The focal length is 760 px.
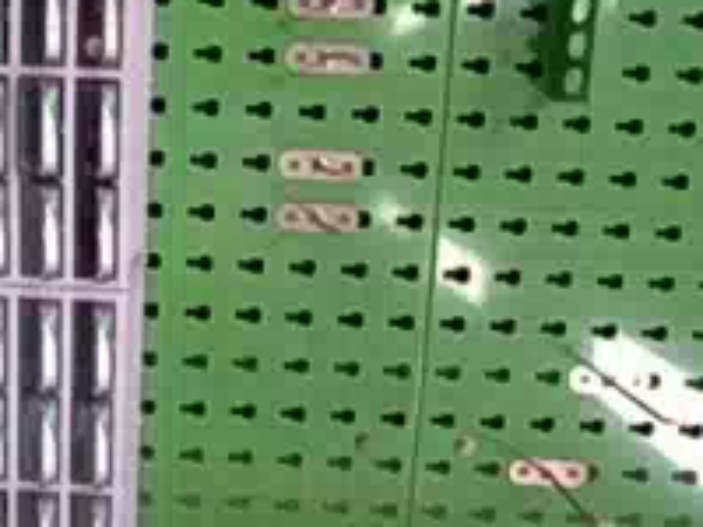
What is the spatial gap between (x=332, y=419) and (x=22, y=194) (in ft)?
1.316

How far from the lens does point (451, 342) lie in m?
0.807

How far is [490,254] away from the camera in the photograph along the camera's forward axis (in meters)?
0.794

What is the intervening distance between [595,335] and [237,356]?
1.189 ft

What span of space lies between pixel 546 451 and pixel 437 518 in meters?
0.132

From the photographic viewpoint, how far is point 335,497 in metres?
0.824

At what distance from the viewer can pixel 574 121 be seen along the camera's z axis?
781 millimetres

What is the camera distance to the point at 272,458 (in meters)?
0.805

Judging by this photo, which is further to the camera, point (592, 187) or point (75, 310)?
point (592, 187)

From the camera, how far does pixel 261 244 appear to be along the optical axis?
0.756 metres

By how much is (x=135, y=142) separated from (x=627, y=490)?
0.624 metres

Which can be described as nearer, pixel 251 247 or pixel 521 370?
pixel 251 247

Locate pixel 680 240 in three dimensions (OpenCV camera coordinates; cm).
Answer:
(31.6, -2.5, 82.0)

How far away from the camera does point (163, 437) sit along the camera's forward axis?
2.567 ft

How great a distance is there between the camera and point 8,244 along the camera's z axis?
22.20 inches

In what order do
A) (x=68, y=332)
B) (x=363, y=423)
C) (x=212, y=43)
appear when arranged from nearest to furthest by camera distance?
(x=68, y=332)
(x=212, y=43)
(x=363, y=423)

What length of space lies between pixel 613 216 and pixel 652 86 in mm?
129

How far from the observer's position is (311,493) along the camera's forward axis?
82.0 cm

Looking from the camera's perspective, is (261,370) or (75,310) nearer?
(75,310)

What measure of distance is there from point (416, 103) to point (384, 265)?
162mm

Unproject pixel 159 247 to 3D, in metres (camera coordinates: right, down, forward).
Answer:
(-0.192, -0.015, 0.740)

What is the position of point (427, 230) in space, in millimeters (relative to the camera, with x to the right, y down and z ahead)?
(70, -34, 779)

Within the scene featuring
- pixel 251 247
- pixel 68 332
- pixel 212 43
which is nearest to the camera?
pixel 68 332
